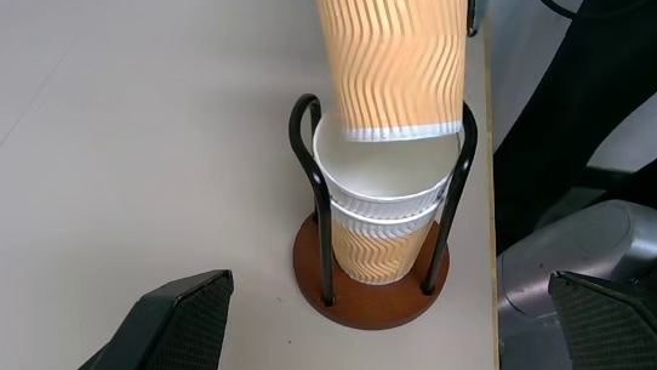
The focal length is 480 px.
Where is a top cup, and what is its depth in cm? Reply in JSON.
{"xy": [392, 11], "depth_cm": 16.3}
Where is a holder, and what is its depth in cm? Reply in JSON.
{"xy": [354, 303], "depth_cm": 30.6}
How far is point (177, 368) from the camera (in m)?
0.07
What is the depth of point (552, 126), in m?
0.76
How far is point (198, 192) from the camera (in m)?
0.36
